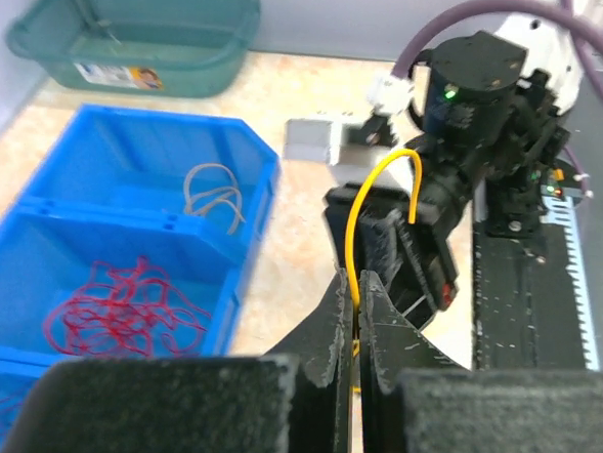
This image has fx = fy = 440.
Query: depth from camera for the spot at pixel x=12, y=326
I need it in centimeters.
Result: 49.2 centimeters
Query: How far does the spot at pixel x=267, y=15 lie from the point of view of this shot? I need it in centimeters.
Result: 80.0 centimeters
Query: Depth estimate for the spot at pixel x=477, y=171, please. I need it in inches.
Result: 12.2 inches
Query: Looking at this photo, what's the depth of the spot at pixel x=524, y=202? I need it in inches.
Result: 21.4 inches
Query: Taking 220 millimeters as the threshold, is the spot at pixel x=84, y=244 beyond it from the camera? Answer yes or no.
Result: yes
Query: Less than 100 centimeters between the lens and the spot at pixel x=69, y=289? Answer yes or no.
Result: yes
